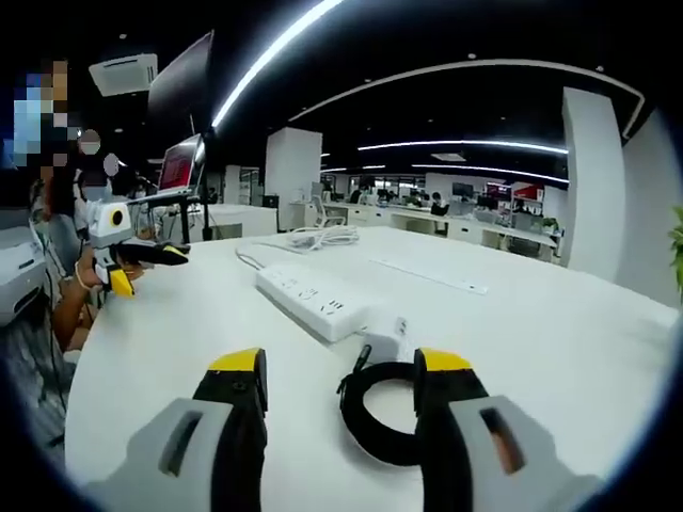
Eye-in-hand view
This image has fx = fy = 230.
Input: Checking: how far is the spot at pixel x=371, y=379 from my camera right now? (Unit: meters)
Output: 0.149
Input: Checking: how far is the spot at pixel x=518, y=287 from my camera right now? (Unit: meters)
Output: 0.370
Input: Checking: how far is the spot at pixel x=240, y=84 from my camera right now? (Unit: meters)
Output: 2.367
